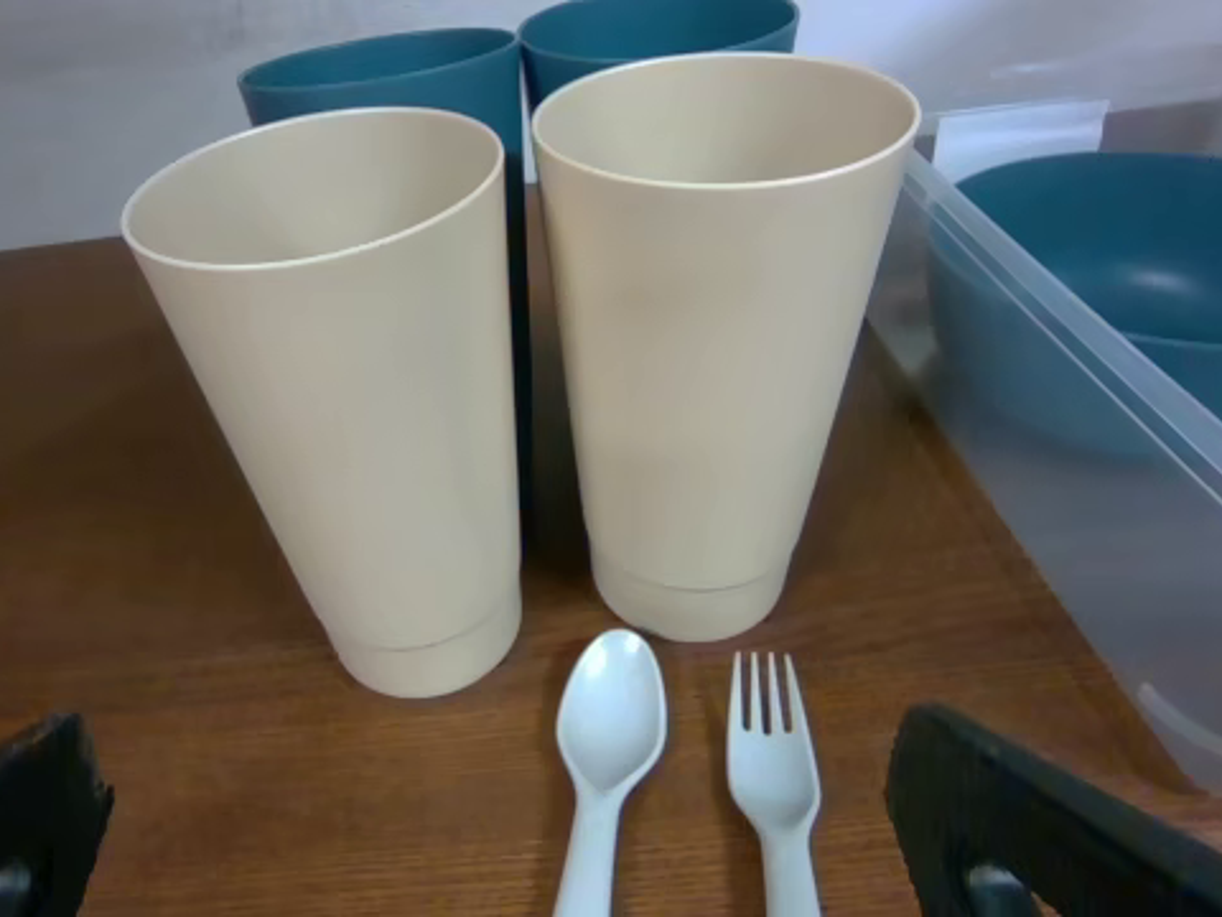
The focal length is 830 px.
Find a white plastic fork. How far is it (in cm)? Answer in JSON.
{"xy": [770, 752], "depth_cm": 24.5}
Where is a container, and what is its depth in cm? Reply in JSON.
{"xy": [1159, 523], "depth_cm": 20.3}
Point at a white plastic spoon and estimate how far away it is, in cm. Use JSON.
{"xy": [612, 711], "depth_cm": 25.7}
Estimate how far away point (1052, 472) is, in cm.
24.9
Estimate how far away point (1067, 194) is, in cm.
38.2
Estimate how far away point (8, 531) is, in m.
0.368
